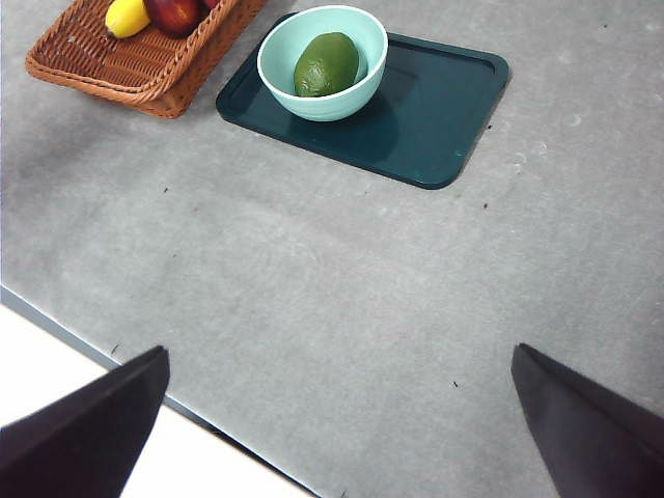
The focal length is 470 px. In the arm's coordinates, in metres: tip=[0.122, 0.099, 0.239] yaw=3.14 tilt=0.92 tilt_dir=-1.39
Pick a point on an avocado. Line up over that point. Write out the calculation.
Avocado: pixel (325, 63)
Where the gripper would land: (417, 458)
Error right in the picture ≈ -0.052 m
Error up in the picture ≈ 0.317 m
Picture right, in the arm's axes = (cos(yaw), sin(yaw)) = (cos(3.14), sin(3.14)) = (-1.000, 0.002)
Picture up, in the arm's axes = (-sin(yaw), cos(yaw)) = (-0.002, -1.000)
Move = error right × picture right + error up × picture up = -0.052 × (-1.000, 0.002) + 0.317 × (-0.002, -1.000) = (0.051, -0.317) m
Target = tip + move = (0.122, 0.099) + (0.051, -0.317) = (0.173, -0.218) m
Distance to move = √(0.051² + (-0.317)²) = 0.321 m
Already lined up (within 0.02 m)? 0.321 ≥ 0.02, so no
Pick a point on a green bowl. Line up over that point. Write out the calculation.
Green bowl: pixel (301, 98)
Where the gripper would land: (417, 458)
Error right in the picture ≈ -0.071 m
Error up in the picture ≈ 0.277 m
Picture right, in the arm's axes = (cos(yaw), sin(yaw)) = (cos(3.14), sin(3.14)) = (-1.000, 0.002)
Picture up, in the arm's axes = (-sin(yaw), cos(yaw)) = (-0.002, -1.000)
Move = error right × picture right + error up × picture up = -0.071 × (-1.000, 0.002) + 0.277 × (-0.002, -1.000) = (0.070, -0.277) m
Target = tip + move = (0.122, 0.099) + (0.070, -0.277) = (0.192, -0.178) m
Distance to move = √(0.070² + (-0.277)²) = 0.286 m
Already lined up (within 0.02 m)? 0.286 ≥ 0.02, so no
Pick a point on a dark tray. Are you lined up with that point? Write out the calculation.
Dark tray: pixel (436, 113)
Where the gripper would land: (417, 458)
Error right in the picture ≈ 0.042 m
Error up in the picture ≈ 0.300 m
Picture right, in the arm's axes = (cos(yaw), sin(yaw)) = (cos(3.14), sin(3.14)) = (-1.000, 0.002)
Picture up, in the arm's axes = (-sin(yaw), cos(yaw)) = (-0.002, -1.000)
Move = error right × picture right + error up × picture up = 0.042 × (-1.000, 0.002) + 0.300 × (-0.002, -1.000) = (-0.043, -0.300) m
Target = tip + move = (0.122, 0.099) + (-0.043, -0.300) = (0.079, -0.201) m
Distance to move = √((-0.043)² + (-0.300)²) = 0.303 m
Lined up (within 0.02 m)? 0.303 ≥ 0.02, so no
